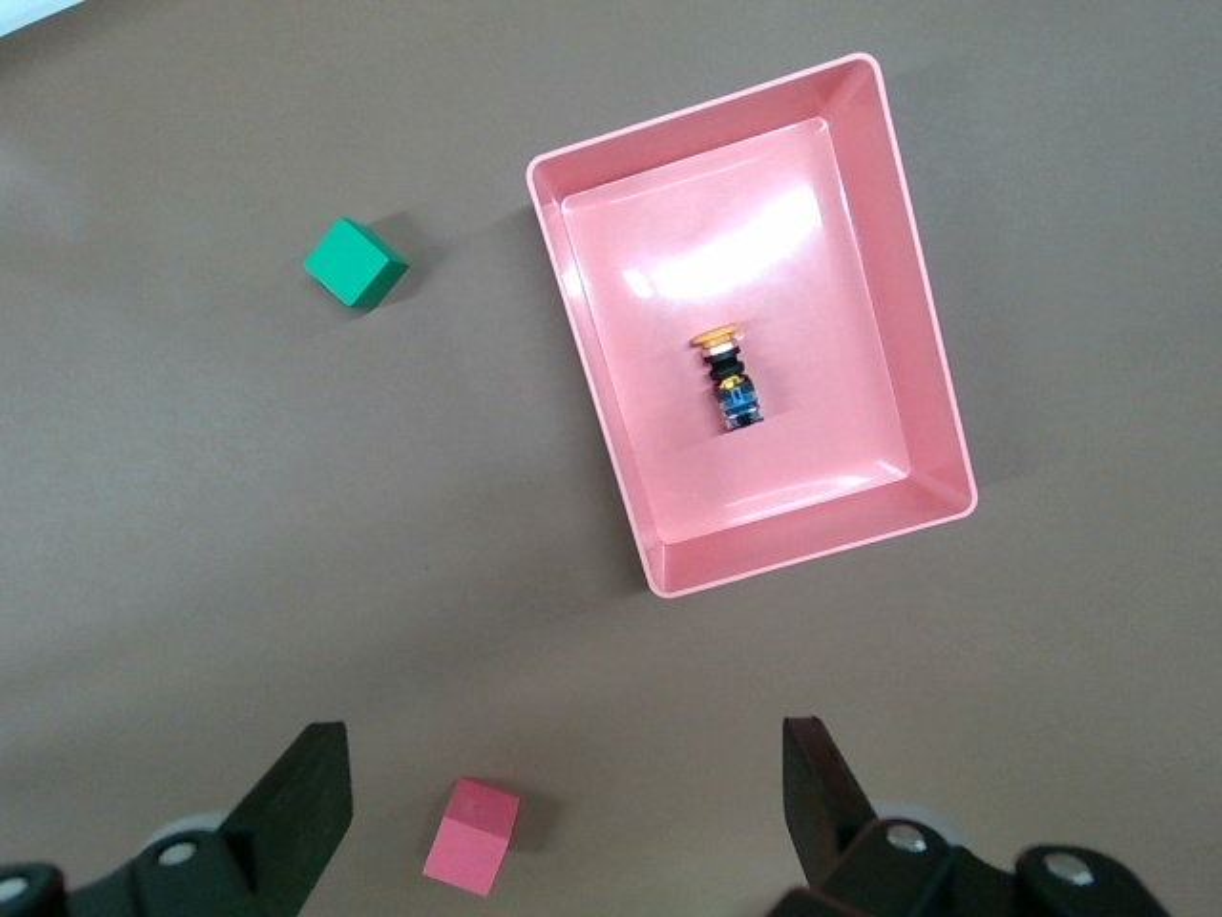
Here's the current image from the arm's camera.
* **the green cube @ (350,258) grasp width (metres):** 0.06
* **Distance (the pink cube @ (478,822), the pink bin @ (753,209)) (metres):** 0.56
